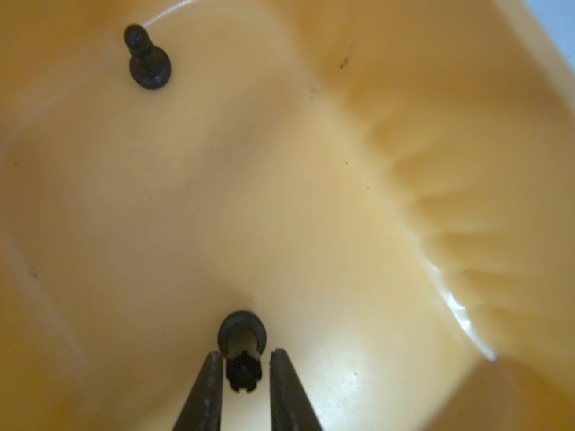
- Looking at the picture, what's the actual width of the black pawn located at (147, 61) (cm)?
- 1.3 cm.
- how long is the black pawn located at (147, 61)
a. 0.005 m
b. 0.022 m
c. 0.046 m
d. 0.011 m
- b. 0.022 m
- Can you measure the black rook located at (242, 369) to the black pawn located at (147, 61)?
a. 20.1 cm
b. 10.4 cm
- b. 10.4 cm
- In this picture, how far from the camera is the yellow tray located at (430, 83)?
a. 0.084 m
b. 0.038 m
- a. 0.084 m
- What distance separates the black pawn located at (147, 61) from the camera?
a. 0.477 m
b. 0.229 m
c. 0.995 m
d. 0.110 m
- d. 0.110 m
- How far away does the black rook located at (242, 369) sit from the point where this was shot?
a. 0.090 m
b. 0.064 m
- a. 0.090 m
